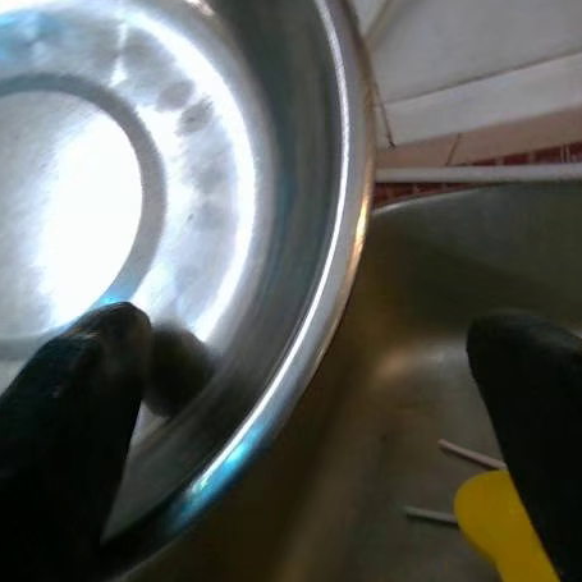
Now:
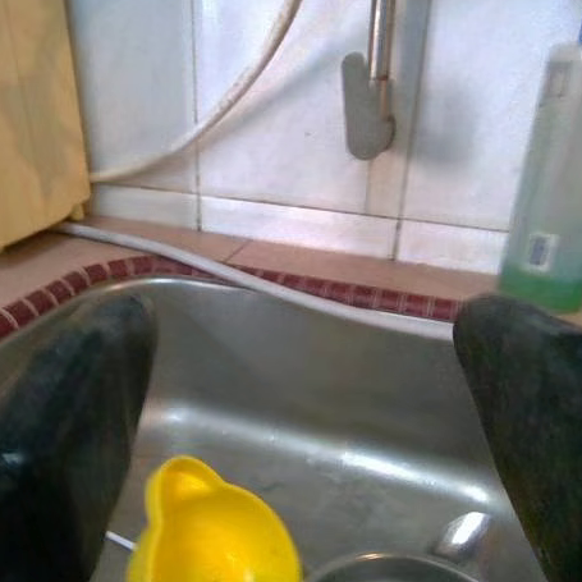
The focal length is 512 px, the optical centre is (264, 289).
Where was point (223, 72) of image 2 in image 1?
out of view
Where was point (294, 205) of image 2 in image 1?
[509, 69]
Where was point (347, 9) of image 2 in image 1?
out of view
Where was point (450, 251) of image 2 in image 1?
out of view
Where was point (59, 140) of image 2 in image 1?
hidden
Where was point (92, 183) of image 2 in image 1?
hidden
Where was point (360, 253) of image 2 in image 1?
out of view
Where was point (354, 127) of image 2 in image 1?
out of view
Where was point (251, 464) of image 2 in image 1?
hidden
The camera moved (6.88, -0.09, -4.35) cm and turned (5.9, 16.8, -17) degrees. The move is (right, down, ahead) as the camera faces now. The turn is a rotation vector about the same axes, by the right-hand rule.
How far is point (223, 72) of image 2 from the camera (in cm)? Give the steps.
In image 1: out of view, so can't triangulate
Depth ~ 44.2 cm
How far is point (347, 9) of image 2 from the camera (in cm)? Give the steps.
In image 1: out of view, so can't triangulate
Depth ~ 39.0 cm
